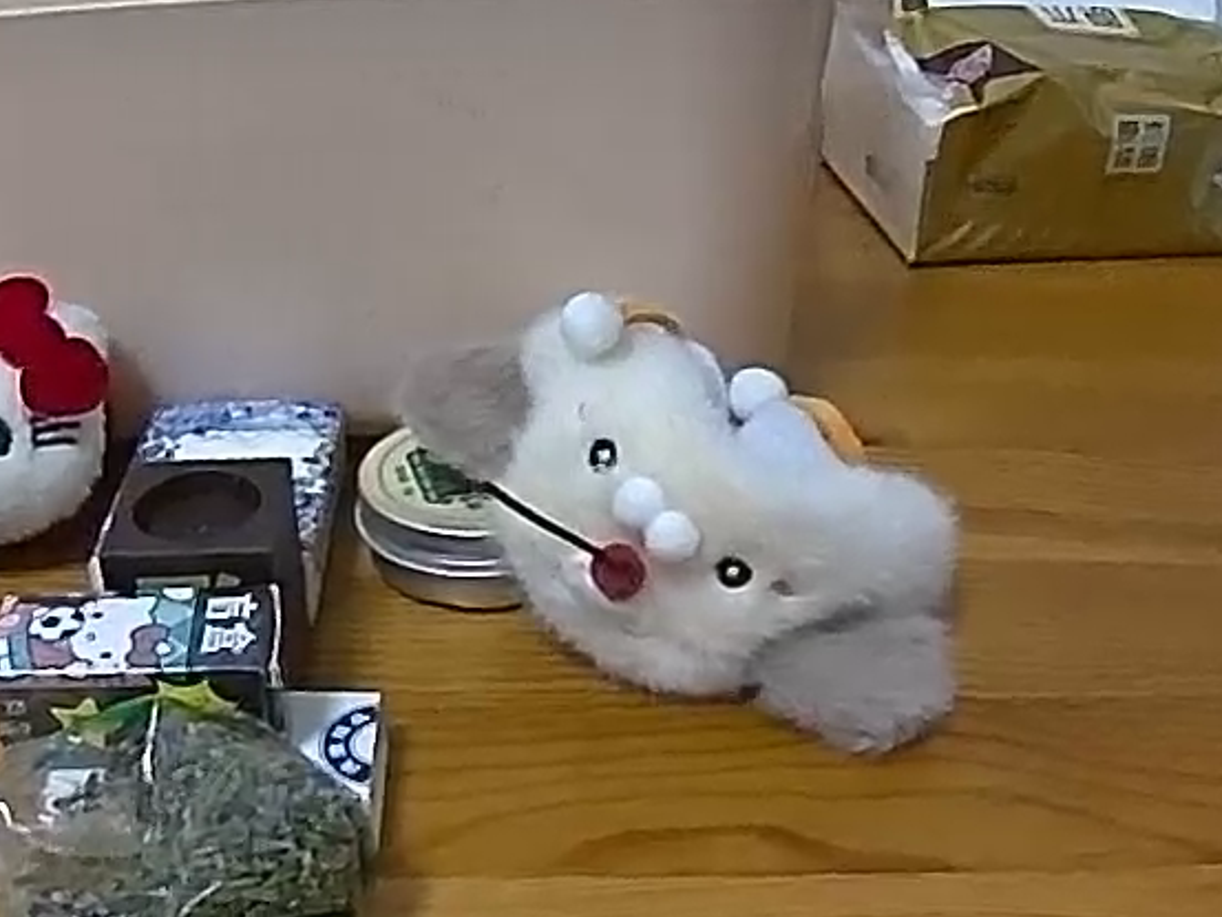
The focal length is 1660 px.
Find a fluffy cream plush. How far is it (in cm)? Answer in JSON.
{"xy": [712, 529], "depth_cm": 29.5}
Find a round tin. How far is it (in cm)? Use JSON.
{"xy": [436, 518], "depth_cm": 33.4}
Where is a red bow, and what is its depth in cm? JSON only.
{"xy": [51, 365], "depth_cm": 33.2}
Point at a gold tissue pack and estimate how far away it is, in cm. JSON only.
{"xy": [1077, 131], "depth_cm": 45.5}
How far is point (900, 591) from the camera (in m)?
0.305
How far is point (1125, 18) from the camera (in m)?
0.482
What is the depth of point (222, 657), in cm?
27.0
